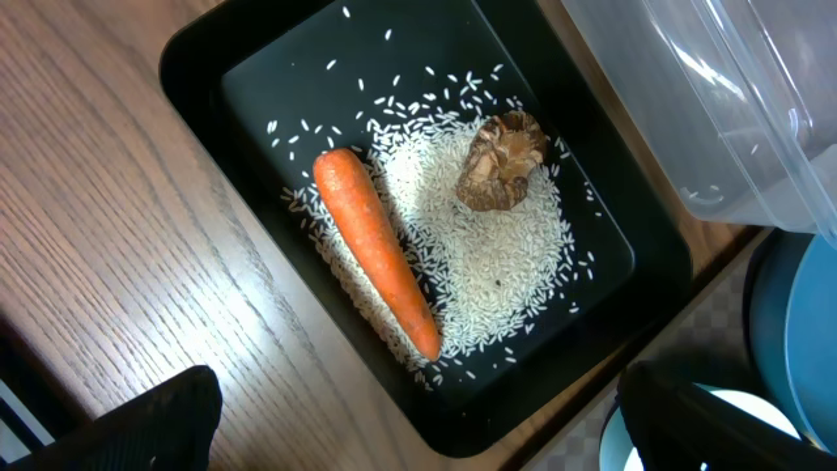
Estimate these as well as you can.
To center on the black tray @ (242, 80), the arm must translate left.
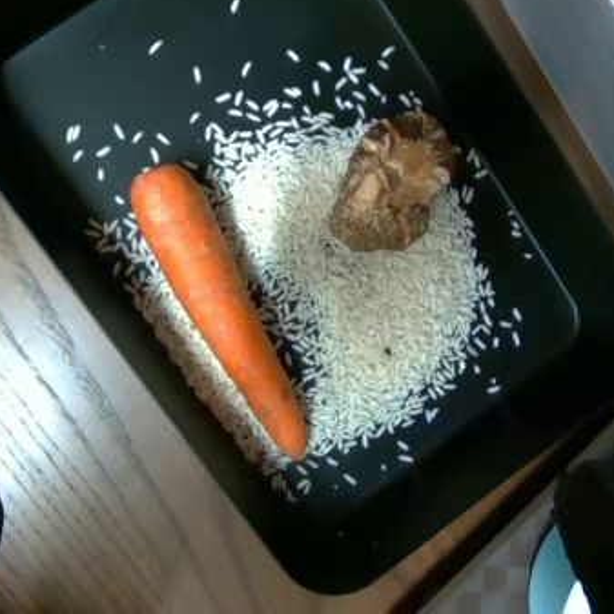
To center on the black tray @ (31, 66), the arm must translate left.
